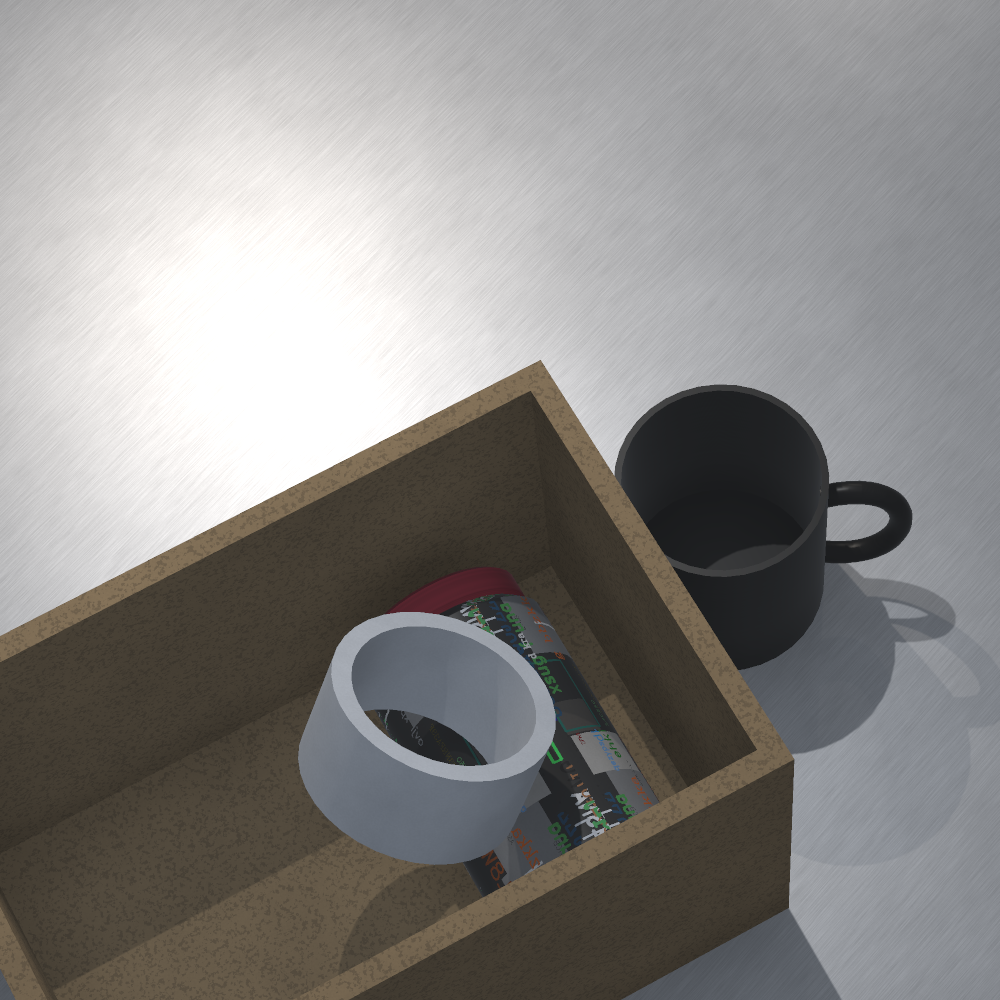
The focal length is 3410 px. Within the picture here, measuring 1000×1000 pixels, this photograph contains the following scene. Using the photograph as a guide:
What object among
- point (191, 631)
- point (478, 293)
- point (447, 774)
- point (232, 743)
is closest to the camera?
point (447, 774)

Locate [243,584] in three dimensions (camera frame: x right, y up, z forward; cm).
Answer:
(-10.4, -3.4, 138.4)

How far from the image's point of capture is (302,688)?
4.904 feet

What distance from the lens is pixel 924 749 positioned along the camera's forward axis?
4.838 feet

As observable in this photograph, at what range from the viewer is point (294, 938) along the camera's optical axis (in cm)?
145.2

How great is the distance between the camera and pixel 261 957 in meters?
1.449

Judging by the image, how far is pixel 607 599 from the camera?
1434 millimetres

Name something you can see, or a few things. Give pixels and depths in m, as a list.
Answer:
- mug [745, 510]: 1.526 m

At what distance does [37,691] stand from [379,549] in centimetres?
15.5

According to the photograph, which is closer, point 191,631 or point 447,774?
point 447,774

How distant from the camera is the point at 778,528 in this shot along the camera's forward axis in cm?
152.1

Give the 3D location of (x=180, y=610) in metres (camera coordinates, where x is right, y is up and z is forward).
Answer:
(-0.129, -0.045, 1.375)

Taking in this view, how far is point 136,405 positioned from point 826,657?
1.115ft

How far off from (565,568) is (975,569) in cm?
18.3

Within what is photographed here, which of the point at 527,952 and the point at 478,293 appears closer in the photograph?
the point at 527,952

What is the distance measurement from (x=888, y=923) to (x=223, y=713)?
299 millimetres

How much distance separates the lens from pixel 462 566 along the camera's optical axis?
1.475 meters

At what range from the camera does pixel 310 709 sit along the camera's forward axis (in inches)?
58.98
